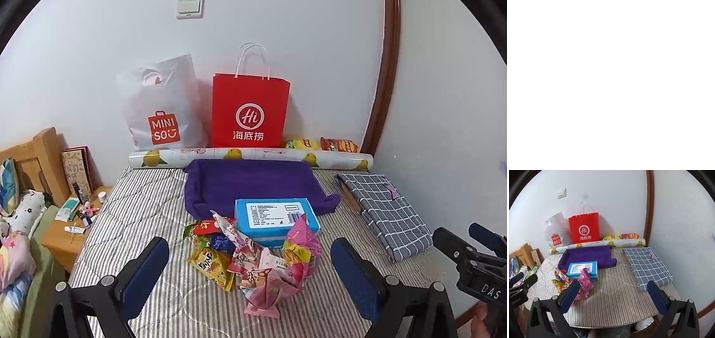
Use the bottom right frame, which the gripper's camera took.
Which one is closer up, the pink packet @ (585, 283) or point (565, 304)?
point (565, 304)

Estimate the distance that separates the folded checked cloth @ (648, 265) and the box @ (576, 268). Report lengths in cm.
Somewhere around 40.1 centimeters.

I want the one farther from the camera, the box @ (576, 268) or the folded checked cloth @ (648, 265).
The folded checked cloth, by depth.

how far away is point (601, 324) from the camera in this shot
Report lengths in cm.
Approximately 21.4 centimeters.

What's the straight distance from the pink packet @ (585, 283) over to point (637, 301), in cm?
About 23.2 centimeters apart.

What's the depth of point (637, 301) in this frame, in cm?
Somewhere near 29.4 centimeters.

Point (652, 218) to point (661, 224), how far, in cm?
I get 14.6 centimeters.

